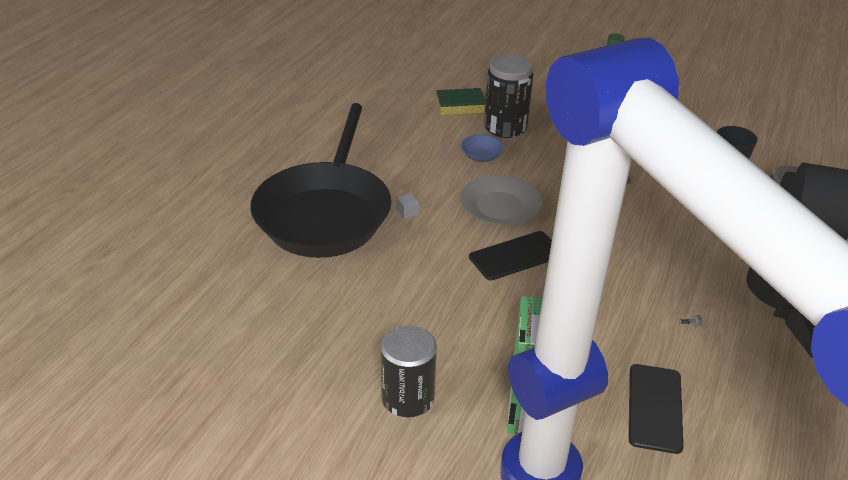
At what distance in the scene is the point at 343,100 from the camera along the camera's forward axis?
6.042 feet

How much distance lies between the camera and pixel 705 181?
0.672 meters

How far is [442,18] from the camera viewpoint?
2.162 metres

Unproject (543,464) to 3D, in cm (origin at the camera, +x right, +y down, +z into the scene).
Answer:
(14.5, 27.2, 105.6)

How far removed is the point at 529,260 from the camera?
143.7cm

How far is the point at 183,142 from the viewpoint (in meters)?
1.703

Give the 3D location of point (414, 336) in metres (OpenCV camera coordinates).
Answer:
(-0.013, 0.128, 1.153)

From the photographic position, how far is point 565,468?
42.75 inches

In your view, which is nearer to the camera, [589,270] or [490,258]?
[589,270]

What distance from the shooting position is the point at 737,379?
1.254 metres

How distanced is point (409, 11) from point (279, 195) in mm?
838

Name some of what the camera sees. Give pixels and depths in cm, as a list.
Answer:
- can (408, 371): 112.3 cm
- sponge (460, 101): 179.8 cm

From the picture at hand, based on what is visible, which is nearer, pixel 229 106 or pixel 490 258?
pixel 490 258

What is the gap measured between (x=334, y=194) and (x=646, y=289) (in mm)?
572

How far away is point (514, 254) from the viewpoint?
1.448m

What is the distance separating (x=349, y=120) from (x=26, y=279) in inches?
24.83

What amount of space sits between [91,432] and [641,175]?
1056 mm
